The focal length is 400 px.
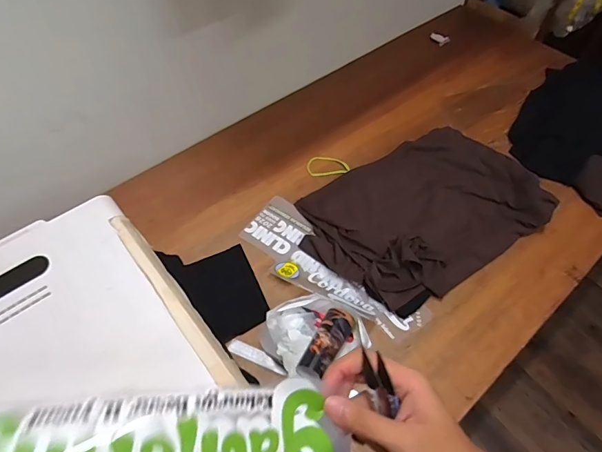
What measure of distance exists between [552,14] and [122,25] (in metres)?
1.367

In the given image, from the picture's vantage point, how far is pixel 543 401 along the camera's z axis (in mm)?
1486

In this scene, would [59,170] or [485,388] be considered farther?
[59,170]

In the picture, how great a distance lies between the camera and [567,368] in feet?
5.168

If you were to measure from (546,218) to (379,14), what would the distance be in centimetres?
100.3

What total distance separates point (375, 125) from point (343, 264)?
0.475m

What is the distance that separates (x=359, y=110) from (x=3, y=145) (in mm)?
948

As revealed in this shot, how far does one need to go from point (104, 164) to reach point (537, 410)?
1.703 m

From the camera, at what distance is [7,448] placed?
21.5 centimetres

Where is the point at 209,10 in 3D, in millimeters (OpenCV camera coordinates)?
(-236, -555, 1027)

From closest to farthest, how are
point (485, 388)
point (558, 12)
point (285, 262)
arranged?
point (485, 388) < point (285, 262) < point (558, 12)

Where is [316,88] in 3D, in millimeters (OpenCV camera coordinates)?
(49, -429, 1248)

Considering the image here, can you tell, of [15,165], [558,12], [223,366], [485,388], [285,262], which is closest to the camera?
[223,366]

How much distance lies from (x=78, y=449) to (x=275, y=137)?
99.5cm

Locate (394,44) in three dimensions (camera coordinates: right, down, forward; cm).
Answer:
(31.5, -61.4, 135.1)

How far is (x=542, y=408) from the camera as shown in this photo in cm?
147.4

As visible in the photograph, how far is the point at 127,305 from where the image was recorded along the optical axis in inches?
25.41

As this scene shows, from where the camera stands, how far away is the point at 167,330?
0.623 metres

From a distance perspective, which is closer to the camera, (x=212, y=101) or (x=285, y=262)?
(x=285, y=262)

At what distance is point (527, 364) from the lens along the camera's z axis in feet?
5.181

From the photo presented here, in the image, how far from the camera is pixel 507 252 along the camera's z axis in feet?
3.009

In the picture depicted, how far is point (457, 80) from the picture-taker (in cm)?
122.2

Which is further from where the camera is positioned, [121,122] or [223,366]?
[121,122]
